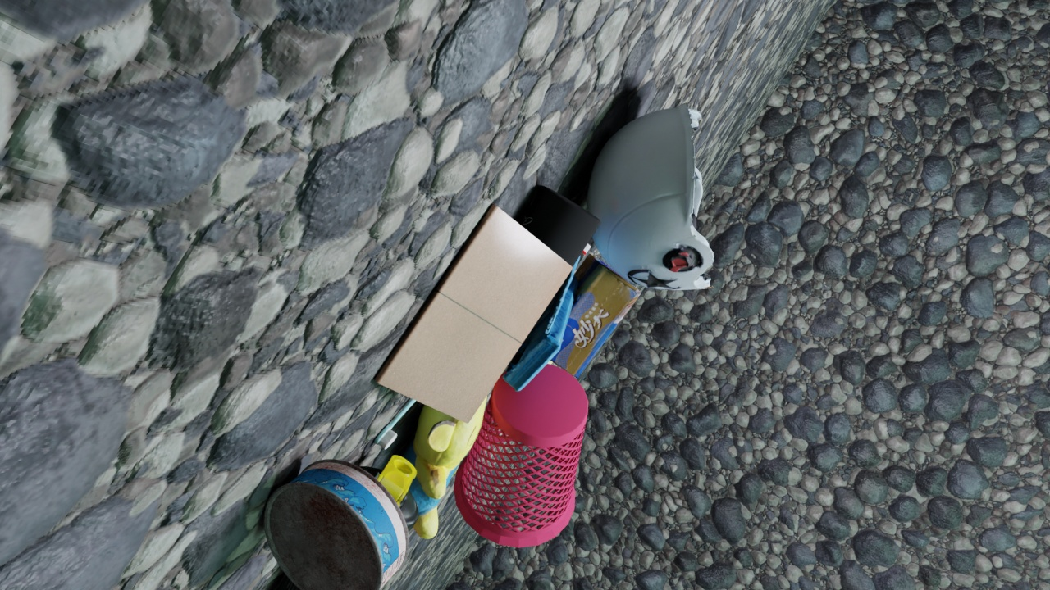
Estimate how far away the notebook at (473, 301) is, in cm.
78.8
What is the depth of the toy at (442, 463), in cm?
98.1
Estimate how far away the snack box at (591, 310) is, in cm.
114.9
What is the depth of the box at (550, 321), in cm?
100.2
